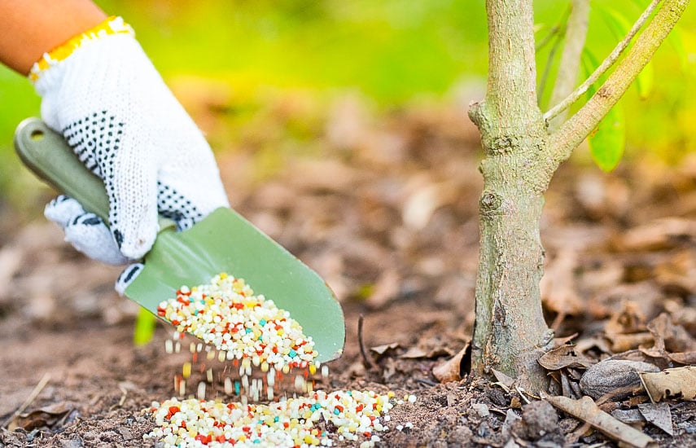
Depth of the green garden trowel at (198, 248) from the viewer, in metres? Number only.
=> 0.760
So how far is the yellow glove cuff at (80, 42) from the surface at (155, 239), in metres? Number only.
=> 0.152
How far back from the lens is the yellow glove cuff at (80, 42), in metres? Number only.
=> 0.743
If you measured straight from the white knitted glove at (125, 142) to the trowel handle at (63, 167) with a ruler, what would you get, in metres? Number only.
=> 0.056
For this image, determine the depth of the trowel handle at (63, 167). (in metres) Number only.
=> 0.754
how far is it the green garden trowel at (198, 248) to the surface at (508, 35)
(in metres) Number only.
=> 0.278
